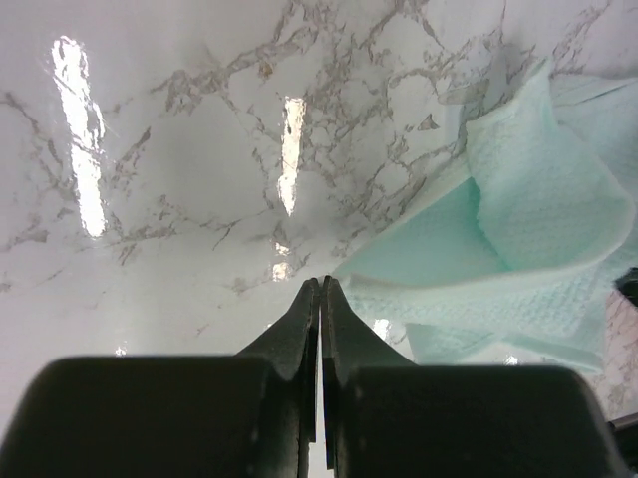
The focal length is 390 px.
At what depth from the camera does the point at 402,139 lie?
0.170 meters

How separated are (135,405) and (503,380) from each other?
3.1 centimetres

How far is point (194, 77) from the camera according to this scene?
5.17 inches

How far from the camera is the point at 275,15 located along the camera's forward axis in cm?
13.1

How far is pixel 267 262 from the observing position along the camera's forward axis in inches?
6.85

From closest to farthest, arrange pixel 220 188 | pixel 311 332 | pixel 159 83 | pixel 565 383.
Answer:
pixel 565 383 < pixel 311 332 < pixel 159 83 < pixel 220 188

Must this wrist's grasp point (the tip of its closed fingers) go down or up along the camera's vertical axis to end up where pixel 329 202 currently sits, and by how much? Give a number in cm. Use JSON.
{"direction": "up", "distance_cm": 3.5}

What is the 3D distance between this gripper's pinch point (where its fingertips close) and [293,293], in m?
0.041

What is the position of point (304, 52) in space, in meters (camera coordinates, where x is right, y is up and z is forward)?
(-0.007, 0.068, 0.140)

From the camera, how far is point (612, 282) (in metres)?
0.165

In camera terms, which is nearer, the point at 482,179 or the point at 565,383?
the point at 565,383

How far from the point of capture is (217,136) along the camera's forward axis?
0.468 ft

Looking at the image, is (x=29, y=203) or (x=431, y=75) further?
(x=431, y=75)

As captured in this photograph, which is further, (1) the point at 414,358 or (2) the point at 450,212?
(1) the point at 414,358

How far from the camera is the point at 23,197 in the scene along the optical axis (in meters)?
0.130

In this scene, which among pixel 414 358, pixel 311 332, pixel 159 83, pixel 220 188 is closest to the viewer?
pixel 311 332

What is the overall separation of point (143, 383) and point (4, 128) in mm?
129

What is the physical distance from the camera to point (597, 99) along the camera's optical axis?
0.604 feet

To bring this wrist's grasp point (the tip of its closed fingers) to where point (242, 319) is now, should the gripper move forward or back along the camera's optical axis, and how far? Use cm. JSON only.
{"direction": "forward", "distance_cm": 3.4}

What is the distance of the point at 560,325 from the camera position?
18.1 centimetres

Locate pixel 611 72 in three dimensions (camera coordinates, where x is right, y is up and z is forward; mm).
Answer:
(143, 84, 193)

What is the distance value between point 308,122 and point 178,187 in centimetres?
5.5

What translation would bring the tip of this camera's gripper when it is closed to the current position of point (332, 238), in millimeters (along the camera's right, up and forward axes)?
(5, 19, 31)

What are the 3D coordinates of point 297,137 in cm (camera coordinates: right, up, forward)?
(-1.1, 4.0, 15.3)

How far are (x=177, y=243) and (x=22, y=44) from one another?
7.8cm

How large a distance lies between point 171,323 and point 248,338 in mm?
37

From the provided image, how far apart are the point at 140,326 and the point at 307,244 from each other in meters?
0.080
